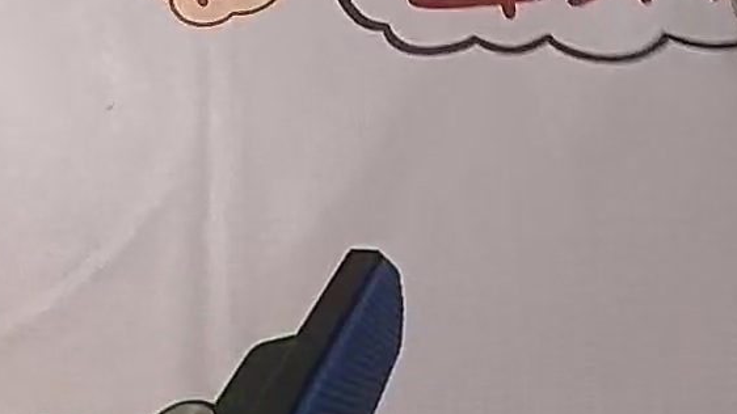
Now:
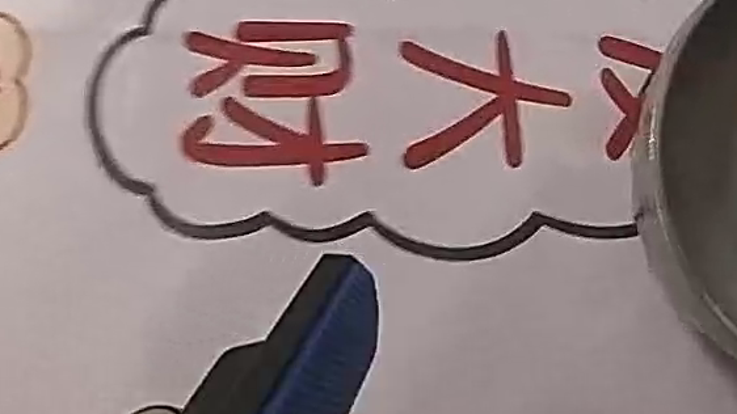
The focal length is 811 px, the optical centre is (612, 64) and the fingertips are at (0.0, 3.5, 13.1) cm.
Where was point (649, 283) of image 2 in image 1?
out of view
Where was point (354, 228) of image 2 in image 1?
[538, 44]
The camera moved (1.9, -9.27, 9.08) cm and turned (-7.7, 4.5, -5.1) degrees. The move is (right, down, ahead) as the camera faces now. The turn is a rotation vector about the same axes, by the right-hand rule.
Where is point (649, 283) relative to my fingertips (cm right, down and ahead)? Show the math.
Same point in image 1: out of view, so can't triangulate
Depth by eye ≈ 22.0 cm
Right of the camera ≈ 1.0 cm
Down from the camera ≈ 6.1 cm
From the fingertips = (right, down, depth) − fingertips = (1.0, 6.1, 22.0) − (0.0, 3.5, 13.1) = (1.0, 2.6, 8.9) cm
Between the fingers? no
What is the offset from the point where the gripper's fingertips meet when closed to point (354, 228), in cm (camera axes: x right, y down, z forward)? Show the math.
Same point in image 1: (538, 44)
Lens distortion: large, but it has little effect on this depth
Without the rotation = (538, 44) rotated by (7.7, -4.5, 5.1) degrees = (479, -76)
Disparity in y = -76 − 228 = -304 px
Pixels from centre = -76 − 64 = -140 px
Depth = (focal length × move down − pixels from centre × move ahead) ÷ disparity = (811 × (-9.27) − (-140) × 9.08) ÷ (-304) = (-7517.97 − (-1271.2)) ÷ (-304) = -6246.77 ÷ (-304) = 20.5 cm
Right of the camera ≈ -6.9 cm
Down from the camera ≈ 4.4 cm
From the fingertips = (right, down, depth) − fingertips = (-6.9, 4.4, 20.5) − (0.0, 3.5, 13.1) = (-6.9, 0.9, 7.4) cm
Between the fingers? no
